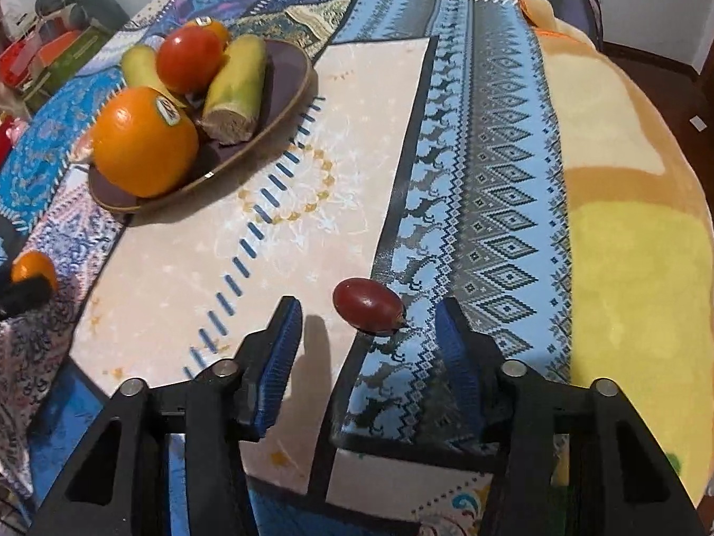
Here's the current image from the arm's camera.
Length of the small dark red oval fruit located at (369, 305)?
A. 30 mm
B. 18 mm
A.
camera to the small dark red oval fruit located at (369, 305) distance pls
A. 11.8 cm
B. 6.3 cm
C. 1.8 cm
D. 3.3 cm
A.
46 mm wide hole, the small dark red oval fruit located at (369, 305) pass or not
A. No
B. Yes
B.
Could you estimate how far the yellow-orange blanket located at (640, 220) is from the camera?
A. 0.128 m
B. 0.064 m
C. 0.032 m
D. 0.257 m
A.
